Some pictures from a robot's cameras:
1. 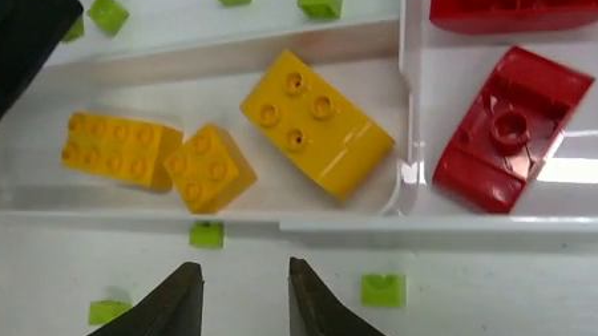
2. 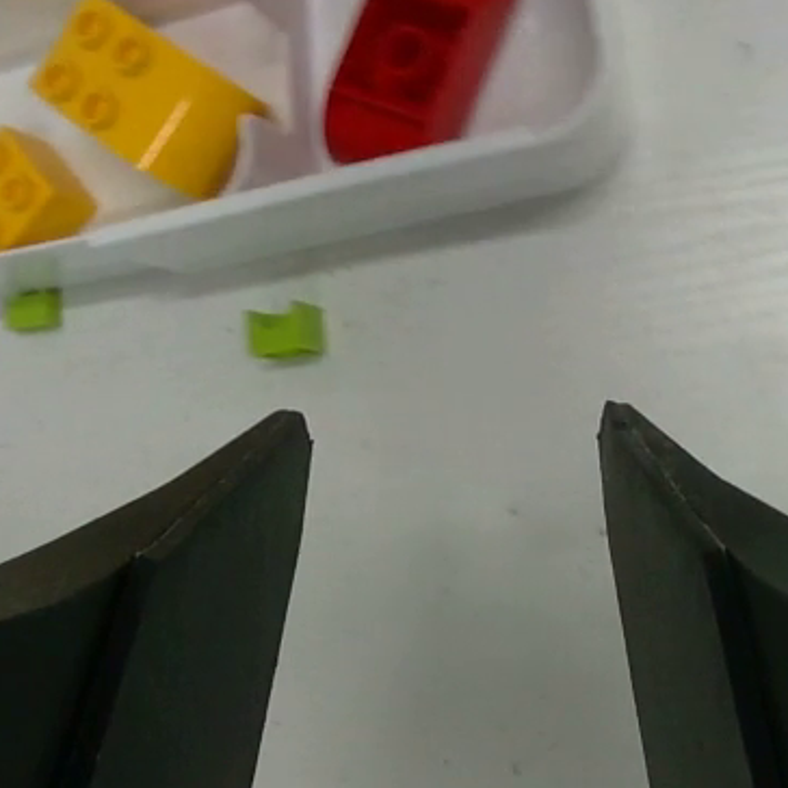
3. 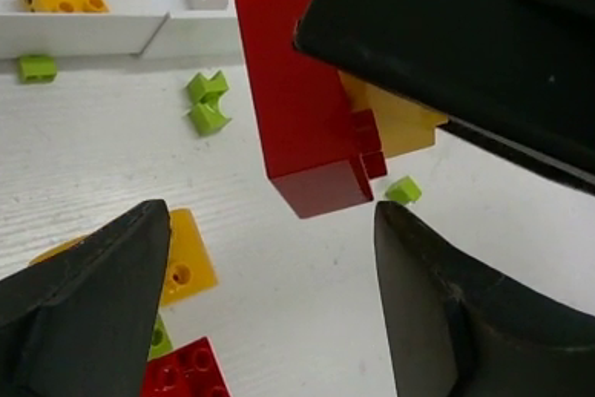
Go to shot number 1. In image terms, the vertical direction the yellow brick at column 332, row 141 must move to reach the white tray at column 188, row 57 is up.
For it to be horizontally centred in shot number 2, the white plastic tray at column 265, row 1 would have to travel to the right.
